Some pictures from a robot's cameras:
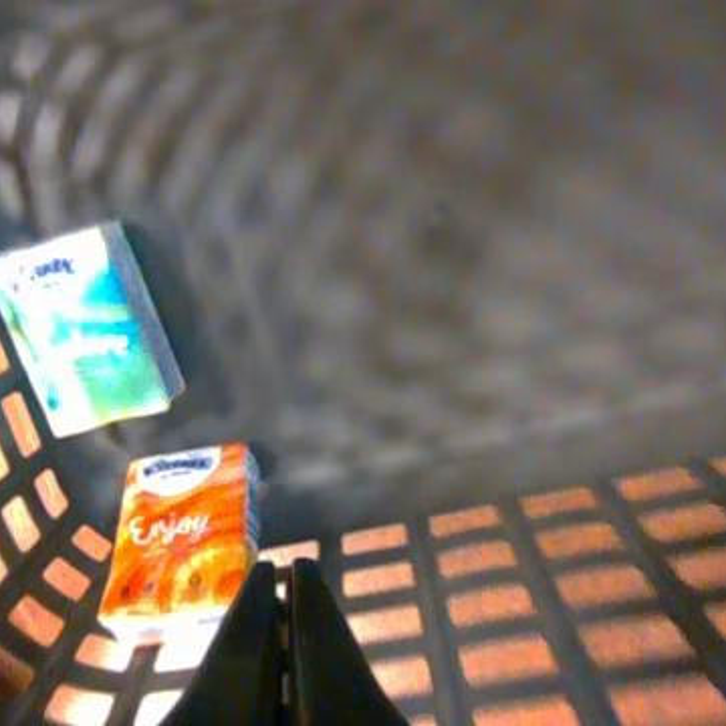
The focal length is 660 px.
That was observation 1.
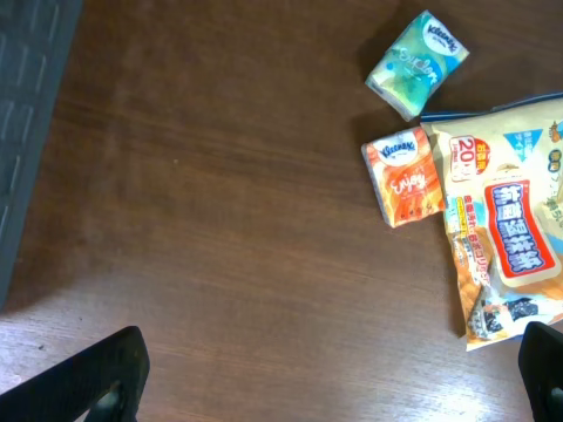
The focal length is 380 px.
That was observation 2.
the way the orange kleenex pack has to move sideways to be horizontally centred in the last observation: left.
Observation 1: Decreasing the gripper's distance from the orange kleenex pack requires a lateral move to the left.
